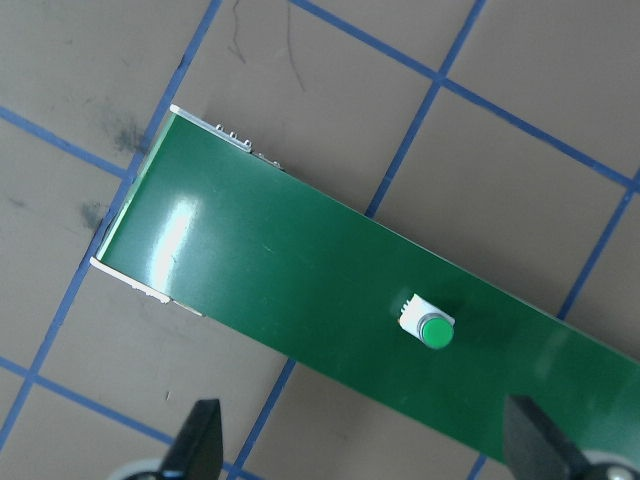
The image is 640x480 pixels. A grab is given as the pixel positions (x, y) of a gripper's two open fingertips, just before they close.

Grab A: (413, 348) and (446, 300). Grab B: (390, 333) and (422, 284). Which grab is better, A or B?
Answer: A

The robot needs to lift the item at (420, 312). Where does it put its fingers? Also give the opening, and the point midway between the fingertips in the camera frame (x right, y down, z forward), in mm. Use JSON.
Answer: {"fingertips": [[417, 348], [446, 302]], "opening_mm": 49, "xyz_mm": [94, 78, 410]}

